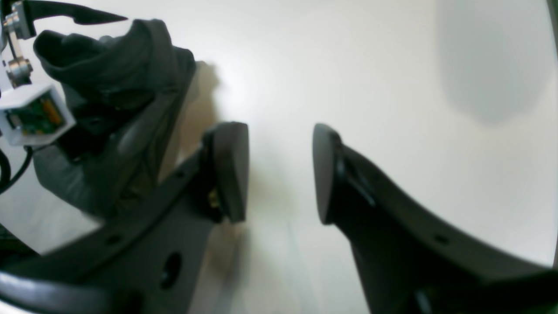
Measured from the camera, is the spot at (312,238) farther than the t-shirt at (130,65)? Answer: No.
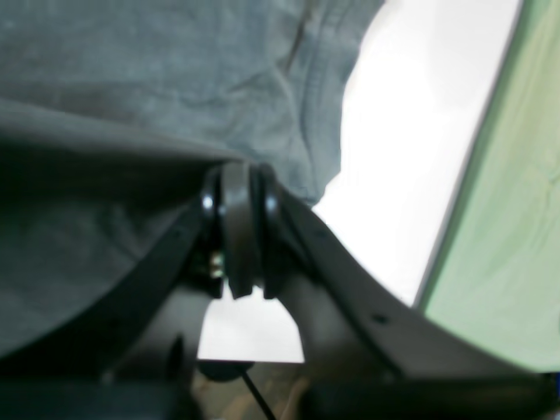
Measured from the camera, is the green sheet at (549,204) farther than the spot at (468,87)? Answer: Yes.
